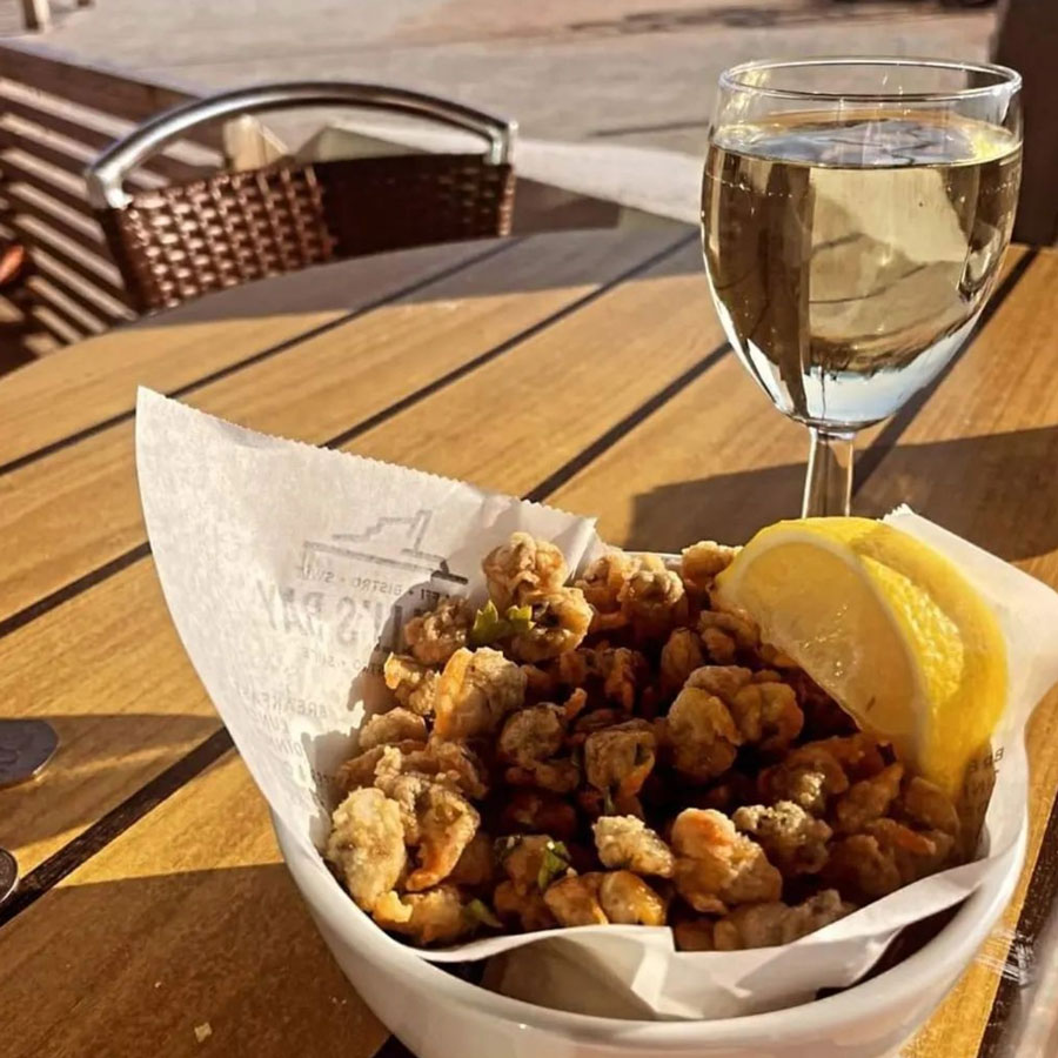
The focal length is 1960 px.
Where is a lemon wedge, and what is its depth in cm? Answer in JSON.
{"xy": [881, 634], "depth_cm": 38.1}
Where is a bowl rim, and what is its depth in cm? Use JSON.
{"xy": [671, 1031], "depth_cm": 33.5}
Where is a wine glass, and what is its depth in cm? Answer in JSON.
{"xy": [857, 232], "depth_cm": 47.6}
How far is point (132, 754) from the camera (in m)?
0.476
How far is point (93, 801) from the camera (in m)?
0.461
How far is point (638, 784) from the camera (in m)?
0.372
